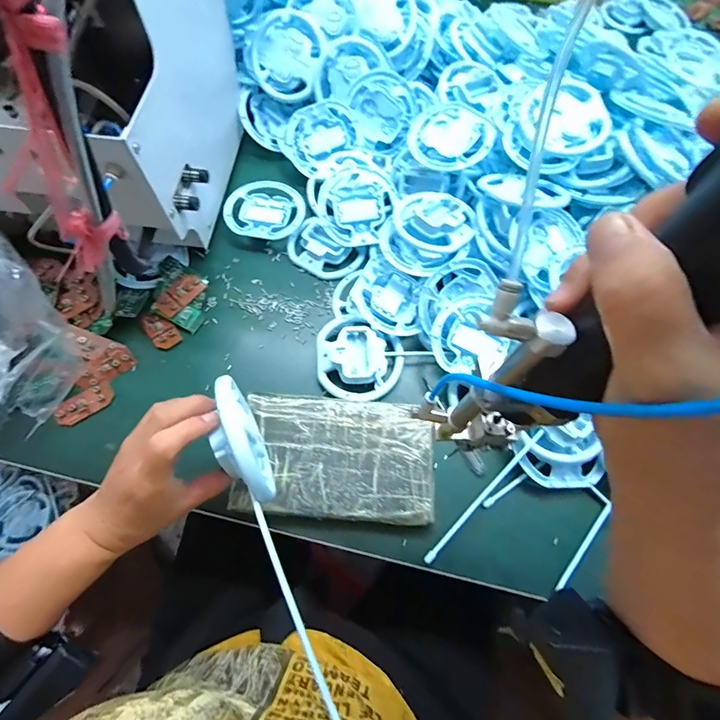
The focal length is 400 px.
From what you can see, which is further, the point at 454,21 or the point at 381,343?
the point at 454,21

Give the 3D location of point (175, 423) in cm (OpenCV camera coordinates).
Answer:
(-13.1, 4.5, 28.1)

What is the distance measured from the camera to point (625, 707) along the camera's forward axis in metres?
0.176

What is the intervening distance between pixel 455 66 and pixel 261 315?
1.419 feet

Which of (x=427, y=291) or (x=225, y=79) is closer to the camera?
(x=427, y=291)

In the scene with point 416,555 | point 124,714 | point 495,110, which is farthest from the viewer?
point 495,110

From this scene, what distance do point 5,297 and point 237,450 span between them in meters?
0.343

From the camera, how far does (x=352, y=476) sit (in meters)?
0.403

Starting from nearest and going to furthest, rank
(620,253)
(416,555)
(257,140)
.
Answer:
(620,253) → (416,555) → (257,140)

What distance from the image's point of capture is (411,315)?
0.479 metres

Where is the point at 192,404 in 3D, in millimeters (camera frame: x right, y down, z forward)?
(-125, 34, 297)

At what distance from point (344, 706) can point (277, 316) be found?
381 mm

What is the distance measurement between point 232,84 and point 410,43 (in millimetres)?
257

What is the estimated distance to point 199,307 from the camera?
1.612 ft

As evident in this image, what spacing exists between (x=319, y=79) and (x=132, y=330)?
0.421 meters

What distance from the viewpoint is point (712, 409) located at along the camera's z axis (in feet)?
0.351

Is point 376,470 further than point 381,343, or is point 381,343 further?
point 381,343

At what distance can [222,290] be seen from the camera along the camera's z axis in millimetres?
506

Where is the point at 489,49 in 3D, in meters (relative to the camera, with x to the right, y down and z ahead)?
(0.191, -0.455, 0.583)

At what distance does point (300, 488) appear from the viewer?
39.8 centimetres

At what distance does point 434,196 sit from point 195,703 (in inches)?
20.20

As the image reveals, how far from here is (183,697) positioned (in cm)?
23.7

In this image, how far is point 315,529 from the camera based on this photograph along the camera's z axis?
0.405 metres
